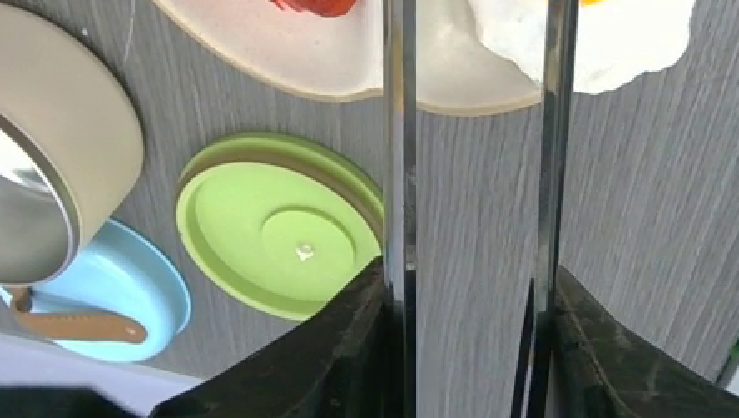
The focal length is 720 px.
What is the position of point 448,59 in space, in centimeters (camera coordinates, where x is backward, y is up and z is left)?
(-25.0, 5.3, -2.8)

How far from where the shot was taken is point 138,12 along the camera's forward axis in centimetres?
31.4

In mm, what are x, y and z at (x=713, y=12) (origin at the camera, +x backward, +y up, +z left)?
(-237, 69, -121)

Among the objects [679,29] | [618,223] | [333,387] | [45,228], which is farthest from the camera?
[45,228]

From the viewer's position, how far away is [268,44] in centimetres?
26.9

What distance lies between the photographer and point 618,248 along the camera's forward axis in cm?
31.9

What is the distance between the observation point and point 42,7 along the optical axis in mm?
327

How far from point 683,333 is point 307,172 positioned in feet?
0.657

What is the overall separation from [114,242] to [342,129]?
0.155m

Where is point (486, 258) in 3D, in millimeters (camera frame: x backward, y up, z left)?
(-347, -24, -58)

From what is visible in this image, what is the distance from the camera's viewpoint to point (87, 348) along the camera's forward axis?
449mm

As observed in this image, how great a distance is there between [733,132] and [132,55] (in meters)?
0.256

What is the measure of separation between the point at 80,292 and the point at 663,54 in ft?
1.104

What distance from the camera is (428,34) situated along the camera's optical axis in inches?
9.73

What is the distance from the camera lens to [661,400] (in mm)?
72

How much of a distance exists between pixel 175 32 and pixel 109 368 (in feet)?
1.033

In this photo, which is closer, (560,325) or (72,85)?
(560,325)

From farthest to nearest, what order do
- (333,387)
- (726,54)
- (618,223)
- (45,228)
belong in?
(45,228), (618,223), (726,54), (333,387)

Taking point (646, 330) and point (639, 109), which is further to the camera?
point (646, 330)

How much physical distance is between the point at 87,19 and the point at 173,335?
0.191 metres

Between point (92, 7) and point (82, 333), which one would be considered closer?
point (92, 7)

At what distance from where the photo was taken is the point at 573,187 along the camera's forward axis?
11.98 inches

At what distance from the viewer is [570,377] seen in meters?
0.084
